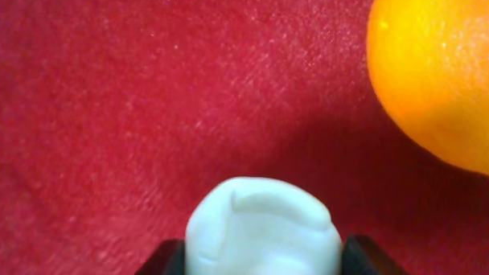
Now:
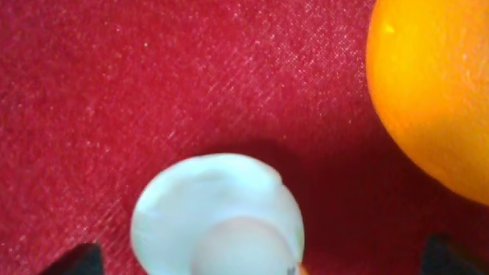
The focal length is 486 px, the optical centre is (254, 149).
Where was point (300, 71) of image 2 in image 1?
[310, 64]
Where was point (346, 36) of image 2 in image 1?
[349, 32]
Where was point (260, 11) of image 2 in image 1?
[274, 14]
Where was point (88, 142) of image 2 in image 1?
[128, 133]
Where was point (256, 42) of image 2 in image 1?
[271, 41]
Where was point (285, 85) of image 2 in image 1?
[296, 77]
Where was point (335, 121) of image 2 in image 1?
[342, 108]
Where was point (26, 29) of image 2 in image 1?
[73, 37]
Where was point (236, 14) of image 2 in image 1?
[252, 18]
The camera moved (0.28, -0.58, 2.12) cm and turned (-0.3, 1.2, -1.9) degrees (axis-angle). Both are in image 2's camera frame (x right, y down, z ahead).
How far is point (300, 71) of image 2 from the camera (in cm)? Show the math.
In image 1: (310, 64)
Lens distortion: small
With the camera's turn undone = (310, 64) rotated by (0.3, -1.2, 1.9) degrees = (303, 63)
Shift in y = 63 - 71 = -8 px, too small to triangulate
Depth by eye ≈ 14.5 cm
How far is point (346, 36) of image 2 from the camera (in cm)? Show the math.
In image 1: (349, 32)
Lens distortion: small
With the camera's turn undone = (349, 32) rotated by (0.3, -1.2, 1.9) degrees = (342, 33)
Shift in x = 342 - 346 = -4 px, too small to triangulate
Depth by eye ≈ 14.5 cm
